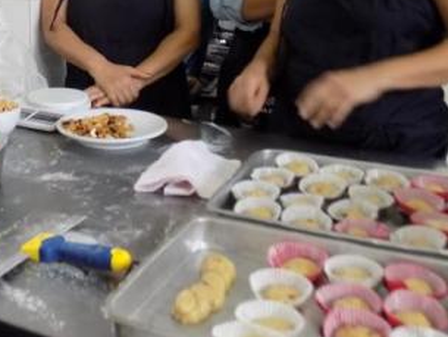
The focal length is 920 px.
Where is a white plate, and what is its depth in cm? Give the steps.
Location: (138, 128)
Opposite edges: (58, 131), (166, 127)
Apparent size = sqrt((166 - 58)^2 + (131 - 127)^2) = 108 px
Physical size: about 21.9 cm
Depth = focal length * physical size / apparent size = 920 * 21.9 / 108 = 186.6 cm
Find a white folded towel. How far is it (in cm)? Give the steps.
Location: (187, 171)
Opposite edges: (137, 180), (241, 164)
Apparent size = sqrt((241 - 137)^2 + (180 - 164)^2) = 105 px
Physical size: about 18.1 cm
Depth = focal length * physical size / apparent size = 920 * 18.1 / 105 = 158.6 cm
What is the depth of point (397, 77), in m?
1.574
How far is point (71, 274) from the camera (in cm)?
129.6
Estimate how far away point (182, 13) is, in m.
2.342
